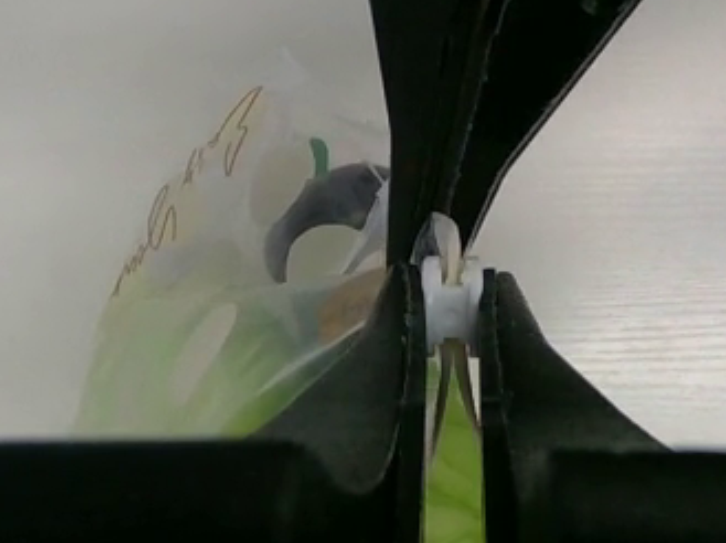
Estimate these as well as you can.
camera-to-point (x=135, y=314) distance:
37.1 cm
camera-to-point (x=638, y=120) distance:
38.3 cm
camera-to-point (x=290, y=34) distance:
41.5 cm
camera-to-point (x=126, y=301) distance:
37.4 cm
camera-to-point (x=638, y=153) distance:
38.1 cm
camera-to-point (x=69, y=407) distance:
39.7 cm
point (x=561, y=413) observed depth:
8.6 cm
